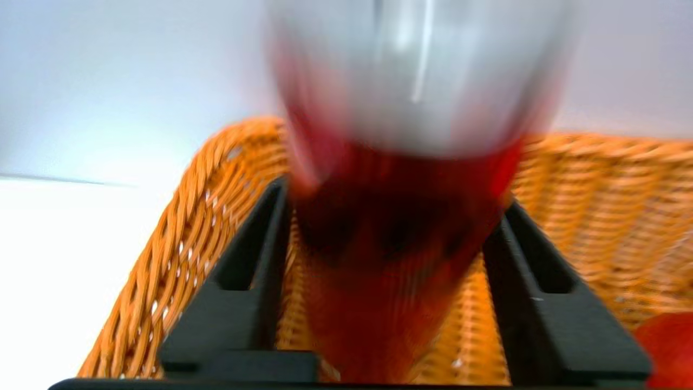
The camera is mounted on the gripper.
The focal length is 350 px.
[INFO] extra depth of the point at (597, 227) over the point at (551, 20) (centimetres): 5
[INFO] extra depth of the point at (50, 375) over the point at (596, 106) (centimetres): 4
[INFO] extra depth of the point at (103, 180) over the point at (191, 147) (centimetres): 5
[INFO] the point at (596, 106) / the point at (191, 147) distance (centimetres): 23
[INFO] the point at (32, 324) observed depth (centimetres): 22
